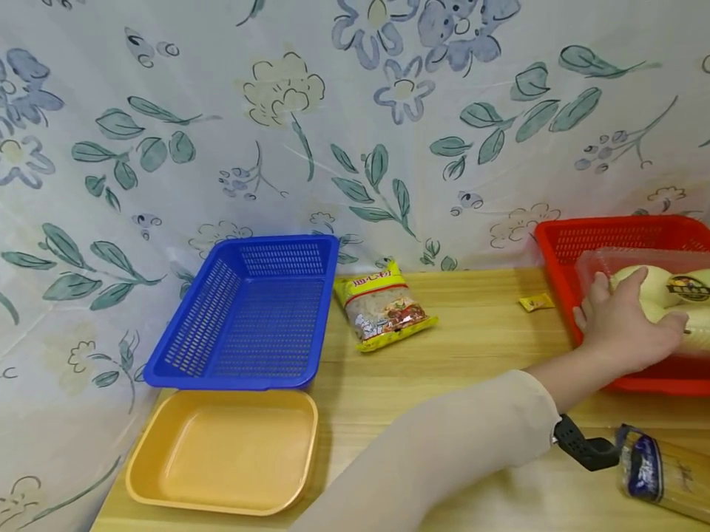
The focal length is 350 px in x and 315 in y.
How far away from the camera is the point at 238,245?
73.1 centimetres

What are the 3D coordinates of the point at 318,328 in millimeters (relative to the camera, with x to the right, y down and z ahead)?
(-55, 105, 524)

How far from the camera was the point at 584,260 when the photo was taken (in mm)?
499

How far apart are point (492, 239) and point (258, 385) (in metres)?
0.484

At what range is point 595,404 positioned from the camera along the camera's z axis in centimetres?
48.7

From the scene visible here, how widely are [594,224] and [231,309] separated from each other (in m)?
0.713

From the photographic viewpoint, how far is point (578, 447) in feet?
1.040

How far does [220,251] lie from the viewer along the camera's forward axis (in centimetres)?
71.1

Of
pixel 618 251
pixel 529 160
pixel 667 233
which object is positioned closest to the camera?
pixel 618 251

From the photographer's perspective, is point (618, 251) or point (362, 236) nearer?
point (618, 251)

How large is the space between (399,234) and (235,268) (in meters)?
0.359

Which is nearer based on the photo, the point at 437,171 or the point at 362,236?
the point at 437,171

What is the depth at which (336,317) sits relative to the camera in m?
0.665

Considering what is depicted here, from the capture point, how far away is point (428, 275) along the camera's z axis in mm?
712

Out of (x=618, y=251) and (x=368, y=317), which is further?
(x=368, y=317)

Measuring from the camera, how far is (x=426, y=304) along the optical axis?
649 millimetres

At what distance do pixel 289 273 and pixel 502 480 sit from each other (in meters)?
0.544

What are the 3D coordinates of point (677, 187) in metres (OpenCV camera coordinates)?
(0.527, -0.142, 0.561)

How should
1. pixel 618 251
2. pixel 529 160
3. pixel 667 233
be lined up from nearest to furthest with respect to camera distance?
1. pixel 618 251
2. pixel 529 160
3. pixel 667 233

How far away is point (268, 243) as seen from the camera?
732mm

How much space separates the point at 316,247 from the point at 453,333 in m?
0.323

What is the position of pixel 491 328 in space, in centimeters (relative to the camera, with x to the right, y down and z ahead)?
(23.8, 12.2, 60.2)

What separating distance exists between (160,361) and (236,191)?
0.335 meters
